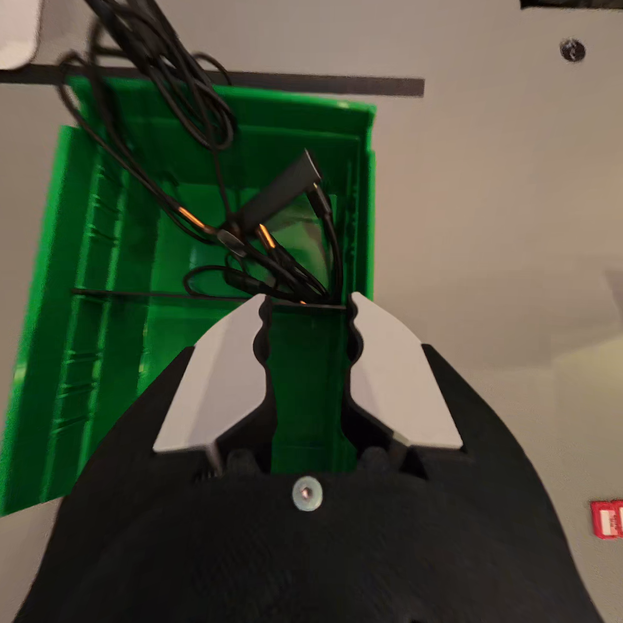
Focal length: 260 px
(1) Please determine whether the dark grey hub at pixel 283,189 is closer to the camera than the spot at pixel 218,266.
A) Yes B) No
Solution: A) Yes
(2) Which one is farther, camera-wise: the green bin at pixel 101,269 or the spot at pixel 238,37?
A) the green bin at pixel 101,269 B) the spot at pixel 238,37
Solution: B) the spot at pixel 238,37
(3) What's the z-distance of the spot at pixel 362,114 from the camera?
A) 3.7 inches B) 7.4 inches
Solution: B) 7.4 inches
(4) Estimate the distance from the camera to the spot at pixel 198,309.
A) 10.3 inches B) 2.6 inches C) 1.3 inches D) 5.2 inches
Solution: A) 10.3 inches
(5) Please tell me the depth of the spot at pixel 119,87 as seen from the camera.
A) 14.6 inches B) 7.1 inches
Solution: B) 7.1 inches
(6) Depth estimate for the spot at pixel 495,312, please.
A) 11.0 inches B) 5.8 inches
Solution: A) 11.0 inches
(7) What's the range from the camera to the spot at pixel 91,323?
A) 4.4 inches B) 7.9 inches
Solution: B) 7.9 inches
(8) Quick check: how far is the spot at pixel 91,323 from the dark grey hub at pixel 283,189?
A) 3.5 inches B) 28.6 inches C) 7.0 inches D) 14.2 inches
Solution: C) 7.0 inches
